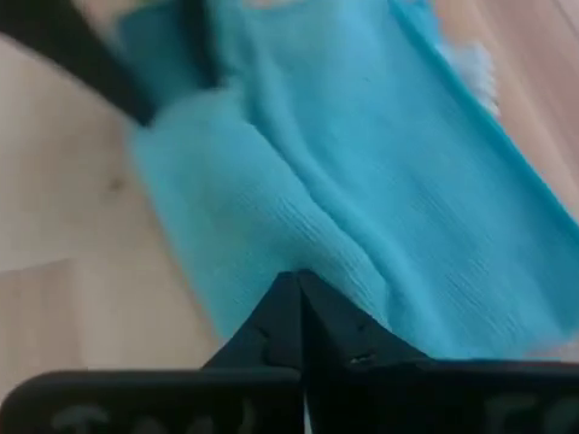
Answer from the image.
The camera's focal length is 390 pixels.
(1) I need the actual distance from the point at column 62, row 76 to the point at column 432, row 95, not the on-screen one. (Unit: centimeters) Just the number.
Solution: 15
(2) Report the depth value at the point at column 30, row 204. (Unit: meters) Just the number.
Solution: 0.13
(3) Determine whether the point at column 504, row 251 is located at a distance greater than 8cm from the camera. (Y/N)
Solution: Y
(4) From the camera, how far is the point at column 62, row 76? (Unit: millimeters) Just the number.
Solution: 154
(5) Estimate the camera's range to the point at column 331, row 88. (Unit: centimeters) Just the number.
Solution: 16
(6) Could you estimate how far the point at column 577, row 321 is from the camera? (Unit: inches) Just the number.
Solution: 5
